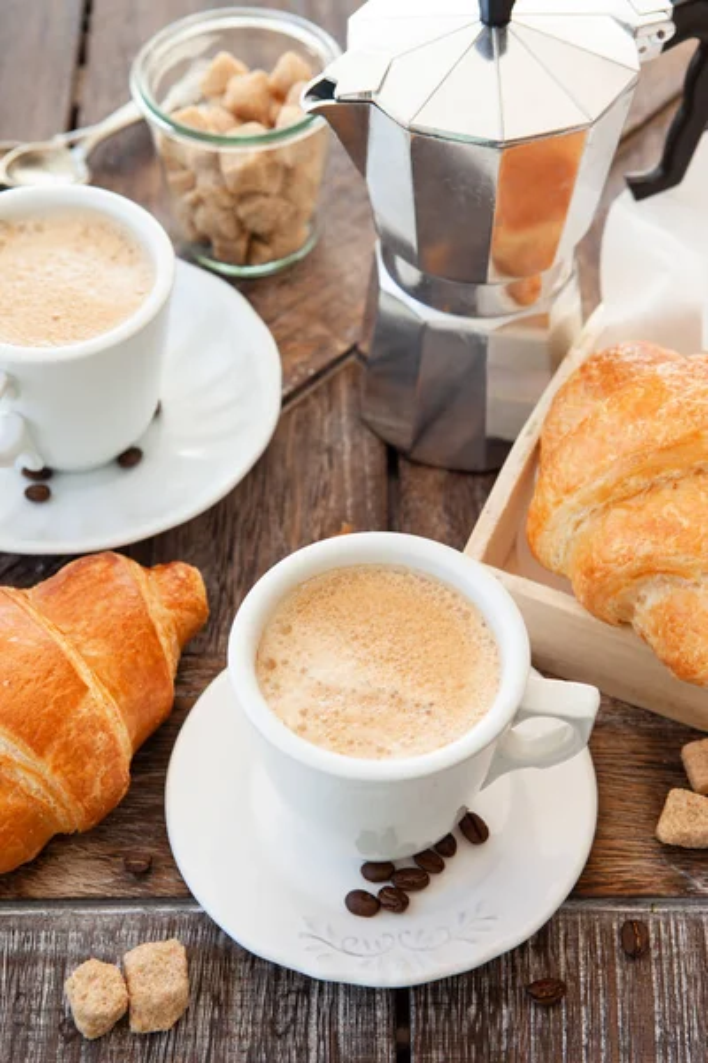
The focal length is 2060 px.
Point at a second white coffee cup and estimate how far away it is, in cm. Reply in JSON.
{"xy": [416, 780], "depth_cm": 59.2}
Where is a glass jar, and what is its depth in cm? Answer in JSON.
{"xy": [248, 156], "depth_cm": 80.9}
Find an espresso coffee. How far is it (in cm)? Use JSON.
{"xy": [377, 663], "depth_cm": 62.1}
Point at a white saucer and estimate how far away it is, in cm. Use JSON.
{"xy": [315, 886], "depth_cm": 64.3}
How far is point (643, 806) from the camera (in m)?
0.680
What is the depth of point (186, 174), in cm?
82.8
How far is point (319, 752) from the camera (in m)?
0.593
